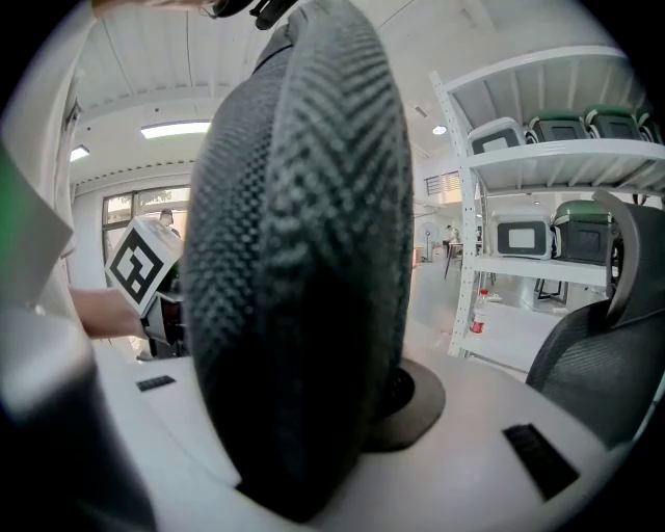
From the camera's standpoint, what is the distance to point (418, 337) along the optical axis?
1.39 m

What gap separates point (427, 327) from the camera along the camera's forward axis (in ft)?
4.32

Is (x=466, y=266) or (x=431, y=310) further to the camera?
(x=431, y=310)

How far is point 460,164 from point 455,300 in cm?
193.8

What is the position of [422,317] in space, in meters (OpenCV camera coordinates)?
(0.988, 0.615, 1.510)

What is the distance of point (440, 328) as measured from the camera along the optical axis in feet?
4.07

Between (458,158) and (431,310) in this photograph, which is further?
(431,310)

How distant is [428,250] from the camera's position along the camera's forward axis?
5.43 metres

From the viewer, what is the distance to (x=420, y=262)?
5.30 m

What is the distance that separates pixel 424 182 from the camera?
227.18 inches

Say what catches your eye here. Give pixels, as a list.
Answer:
- padded woven strap (300, 270)

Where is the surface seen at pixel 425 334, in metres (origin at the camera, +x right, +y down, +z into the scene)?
(0.924, 0.720, 1.324)

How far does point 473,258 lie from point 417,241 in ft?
18.53

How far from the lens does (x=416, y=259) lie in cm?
536.6

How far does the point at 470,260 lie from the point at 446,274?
132.87 inches

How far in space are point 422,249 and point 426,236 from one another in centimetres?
54.1

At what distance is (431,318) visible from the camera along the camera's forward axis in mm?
1456
